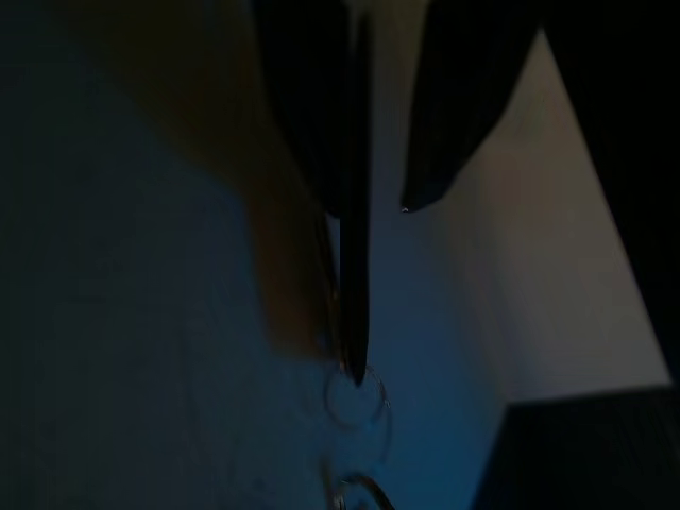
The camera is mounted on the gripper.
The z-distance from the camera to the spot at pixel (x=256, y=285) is 104 mm.
